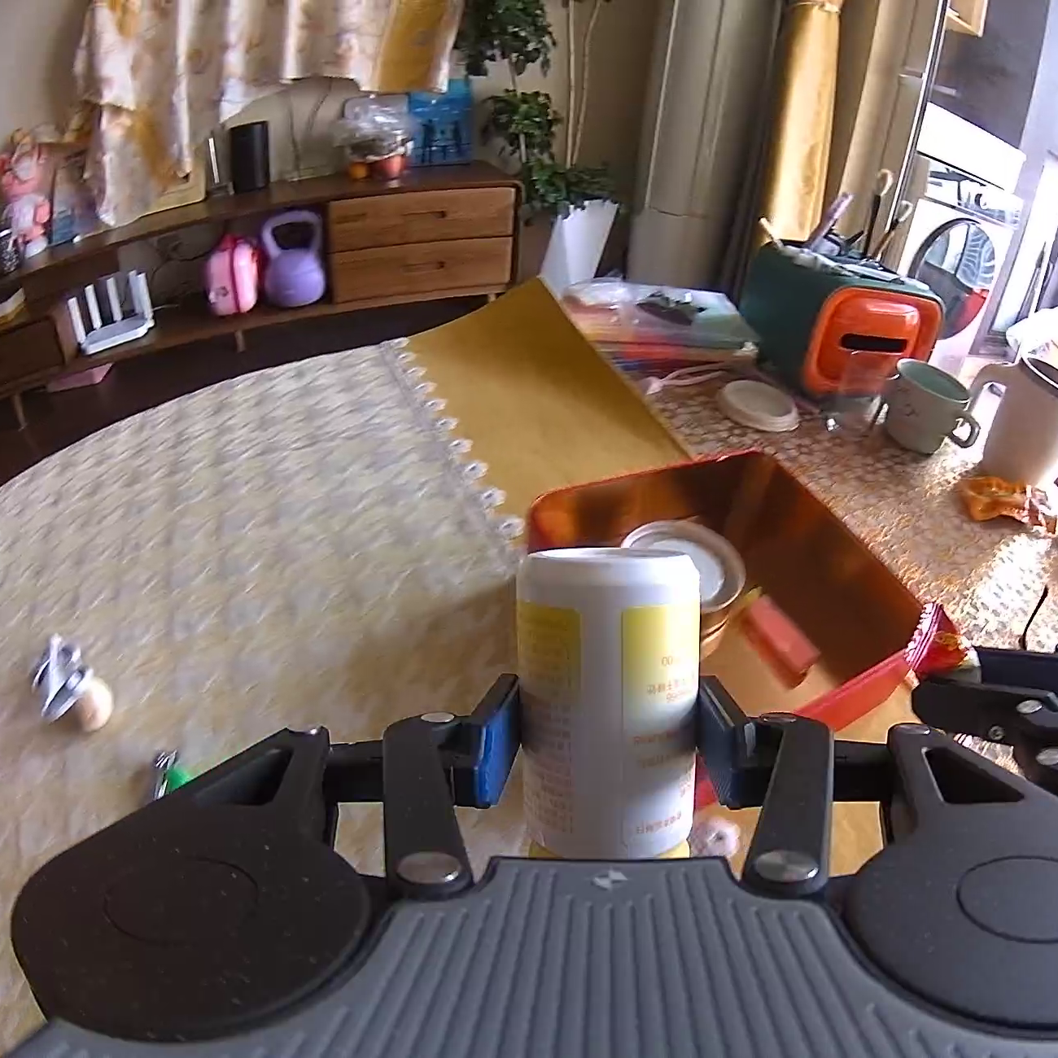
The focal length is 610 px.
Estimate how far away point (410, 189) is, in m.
1.32
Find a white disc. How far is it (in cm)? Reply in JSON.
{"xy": [758, 404], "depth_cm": 58.2}
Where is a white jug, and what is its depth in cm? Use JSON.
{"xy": [1030, 428], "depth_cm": 50.3}
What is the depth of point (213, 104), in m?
1.04
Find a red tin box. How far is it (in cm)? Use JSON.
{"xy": [819, 522], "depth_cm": 38.7}
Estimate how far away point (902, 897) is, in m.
0.05
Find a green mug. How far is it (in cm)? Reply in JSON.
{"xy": [929, 404], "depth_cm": 53.2}
